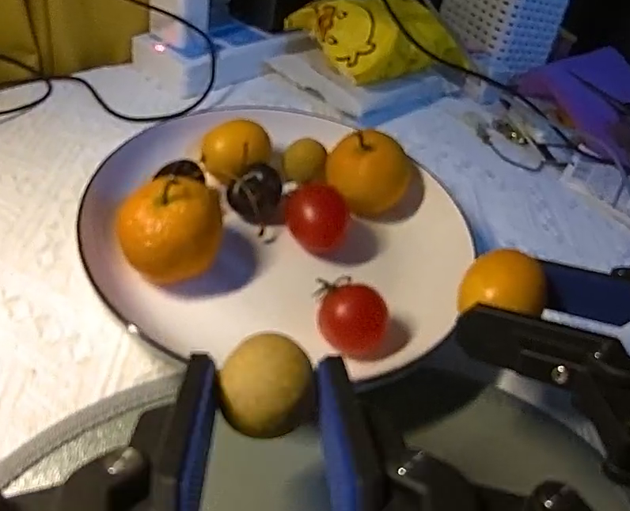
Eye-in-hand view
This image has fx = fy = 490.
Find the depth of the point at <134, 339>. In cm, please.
18.2 centimetres

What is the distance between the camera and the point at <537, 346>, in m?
0.130 metres

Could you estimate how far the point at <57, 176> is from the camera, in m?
0.239 metres

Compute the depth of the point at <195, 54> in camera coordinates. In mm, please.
311 millimetres

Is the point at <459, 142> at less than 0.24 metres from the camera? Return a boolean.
false

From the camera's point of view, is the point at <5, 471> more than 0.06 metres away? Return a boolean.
true

